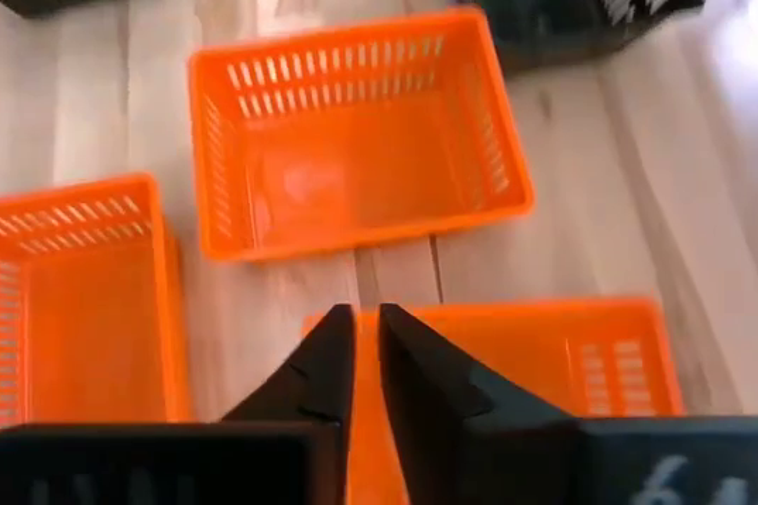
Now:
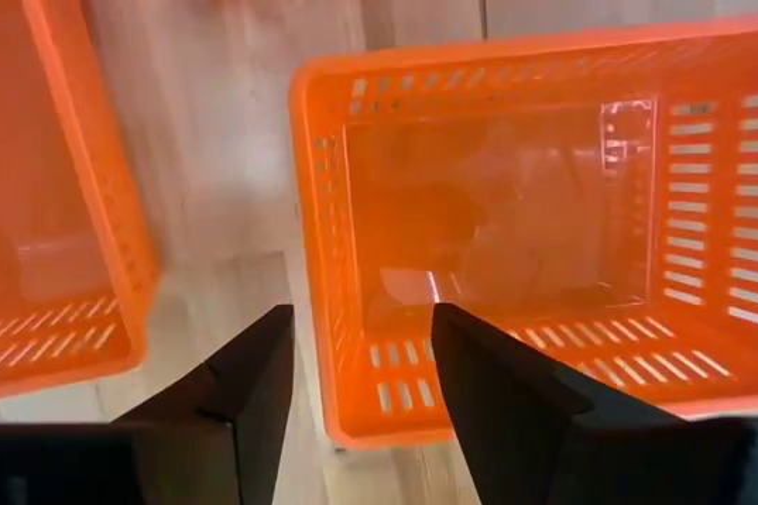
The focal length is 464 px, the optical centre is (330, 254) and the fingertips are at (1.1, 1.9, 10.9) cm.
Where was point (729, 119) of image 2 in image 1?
[609, 356]
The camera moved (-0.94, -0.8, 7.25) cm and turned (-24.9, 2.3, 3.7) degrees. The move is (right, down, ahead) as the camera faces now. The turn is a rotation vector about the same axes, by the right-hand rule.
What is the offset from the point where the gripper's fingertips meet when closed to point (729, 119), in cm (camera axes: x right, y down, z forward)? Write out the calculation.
Match in image 1: (609, 356)
Lens distortion: small
With the camera's turn undone = (609, 356) rotated by (24.9, -2.3, -3.7) degrees = (586, 134)
Parallax in x = 586 - 729 = -143 px
Pixels from centre = 586 - 330 = 256 px
Depth = (focal length × move right - pixels from centre × move ahead) / parallax = (464 × (-0.94) - 256 × 7.25) / (-143) = (-436.16 - 1856) / (-143) = -2292.16 / (-143) = 16.0 cm
Right of the camera ≈ 13.9 cm
Down from the camera ≈ -4.8 cm
Offset = (right, down, depth) - fingertips = (13.9, -4.8, 16.0) - (1.1, 1.9, 10.9) = (12.8, -6.7, 5.1) cm
If I closed now, would that point be between the fingertips? no
